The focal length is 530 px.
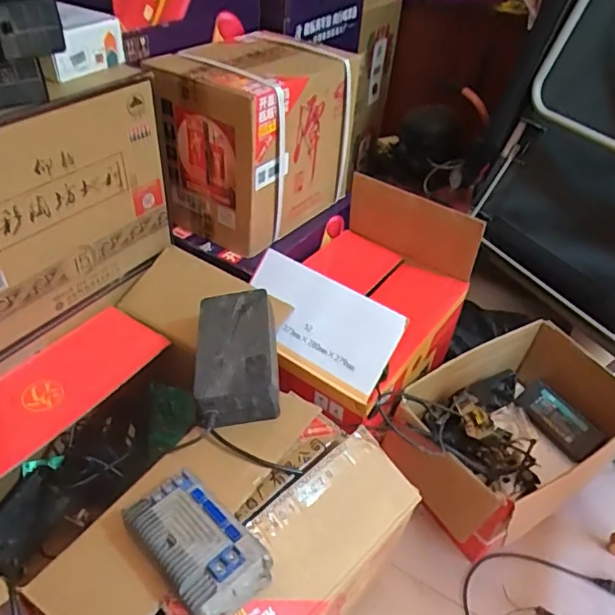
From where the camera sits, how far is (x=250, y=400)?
26.37 inches

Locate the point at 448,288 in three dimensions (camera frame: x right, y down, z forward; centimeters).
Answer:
(26.3, -3.6, 99.0)

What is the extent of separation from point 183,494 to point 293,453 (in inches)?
5.95

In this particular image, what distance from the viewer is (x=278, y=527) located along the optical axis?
0.592 metres

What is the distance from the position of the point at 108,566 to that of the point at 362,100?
1.322 metres

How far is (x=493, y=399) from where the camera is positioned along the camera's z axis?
1.095 metres

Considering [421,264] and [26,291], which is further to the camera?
[421,264]

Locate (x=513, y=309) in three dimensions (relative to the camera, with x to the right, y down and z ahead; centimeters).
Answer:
(50.8, 0.4, 130.6)

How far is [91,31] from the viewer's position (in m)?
0.626

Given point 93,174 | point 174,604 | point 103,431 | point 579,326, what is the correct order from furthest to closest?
point 579,326 → point 103,431 → point 93,174 → point 174,604

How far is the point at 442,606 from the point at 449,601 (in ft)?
0.048

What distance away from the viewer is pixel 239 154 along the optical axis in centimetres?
80.1

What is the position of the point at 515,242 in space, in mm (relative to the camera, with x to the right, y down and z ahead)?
(459, -143, 1167)

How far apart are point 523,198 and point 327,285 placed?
1.835 ft

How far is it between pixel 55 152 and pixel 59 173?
34mm

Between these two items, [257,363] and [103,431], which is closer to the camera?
[257,363]

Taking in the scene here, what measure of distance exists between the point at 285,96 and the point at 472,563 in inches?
31.88

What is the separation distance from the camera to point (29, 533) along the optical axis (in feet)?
2.668

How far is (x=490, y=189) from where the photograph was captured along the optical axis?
1189 millimetres

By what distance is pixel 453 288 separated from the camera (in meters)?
0.990

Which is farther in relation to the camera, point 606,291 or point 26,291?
point 606,291

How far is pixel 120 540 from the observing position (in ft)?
1.925

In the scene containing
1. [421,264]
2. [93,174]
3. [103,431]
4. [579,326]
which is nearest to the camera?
[93,174]
